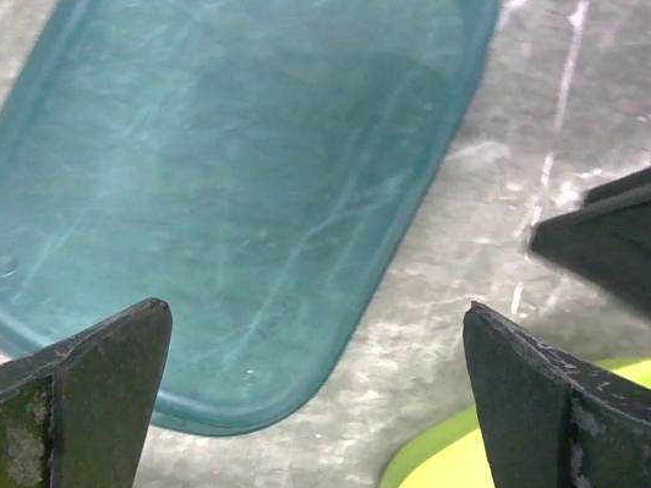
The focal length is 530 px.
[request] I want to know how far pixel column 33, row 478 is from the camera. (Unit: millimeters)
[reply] I'd say 84 millimeters.
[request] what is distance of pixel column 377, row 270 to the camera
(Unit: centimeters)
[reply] Close to 37 centimeters.
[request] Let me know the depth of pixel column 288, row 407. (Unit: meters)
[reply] That's 0.36 meters.
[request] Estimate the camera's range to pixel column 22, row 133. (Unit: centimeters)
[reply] Close to 33 centimeters.
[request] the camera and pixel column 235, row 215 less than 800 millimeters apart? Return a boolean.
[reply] True
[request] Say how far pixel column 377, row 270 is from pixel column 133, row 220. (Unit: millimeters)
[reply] 164 millimeters
